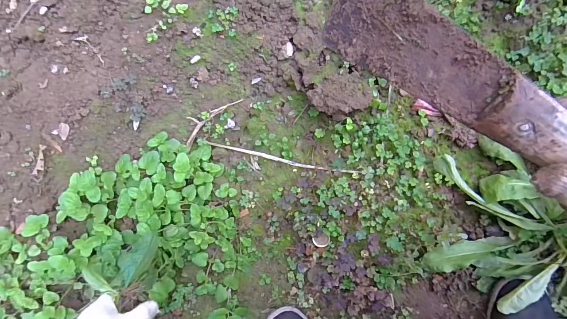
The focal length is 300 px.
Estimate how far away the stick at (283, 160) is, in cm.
54.5
